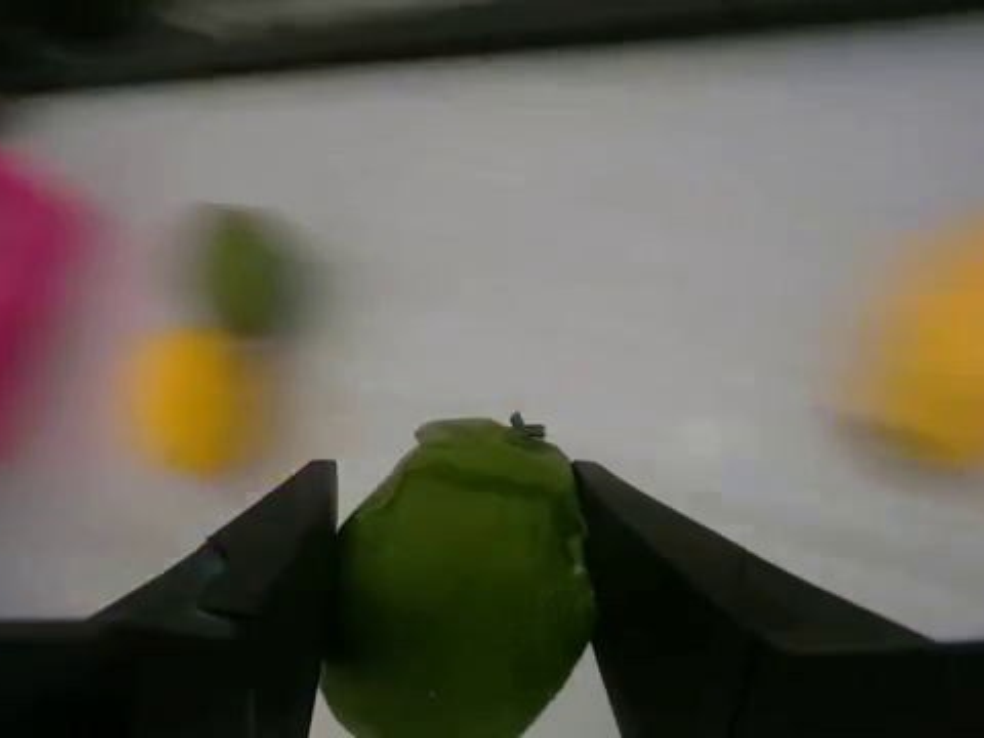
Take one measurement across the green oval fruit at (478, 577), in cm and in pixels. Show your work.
Physical span ≈ 3.3 cm
Edges: (339, 577), (587, 577)
Span in the image = 587 − 339 = 248 px
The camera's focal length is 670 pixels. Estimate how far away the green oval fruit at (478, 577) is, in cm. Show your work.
Distance = focal length × physical span ÷ span in the image = 670 × 3.3 ÷ 248 = 8.9 cm
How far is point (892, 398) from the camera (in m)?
0.157
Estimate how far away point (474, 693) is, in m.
0.086
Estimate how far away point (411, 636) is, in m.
0.085
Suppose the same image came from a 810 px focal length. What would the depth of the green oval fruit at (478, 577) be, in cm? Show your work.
Distance = focal length × physical span ÷ span in the image = 810 × 3.3 ÷ 248 = 10.8 cm
